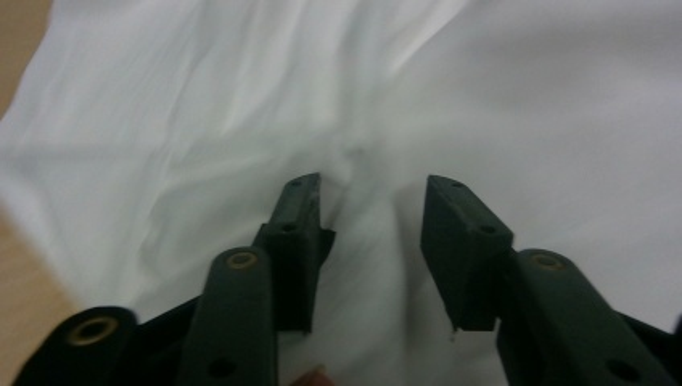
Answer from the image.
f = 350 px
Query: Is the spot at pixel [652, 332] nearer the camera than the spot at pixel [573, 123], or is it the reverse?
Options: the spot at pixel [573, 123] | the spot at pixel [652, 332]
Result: the spot at pixel [652, 332]
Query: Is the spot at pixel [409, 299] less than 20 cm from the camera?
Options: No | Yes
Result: Yes
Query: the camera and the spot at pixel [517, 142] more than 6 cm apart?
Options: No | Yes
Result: Yes
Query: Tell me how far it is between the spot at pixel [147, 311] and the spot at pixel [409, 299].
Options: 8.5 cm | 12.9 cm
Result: 8.5 cm
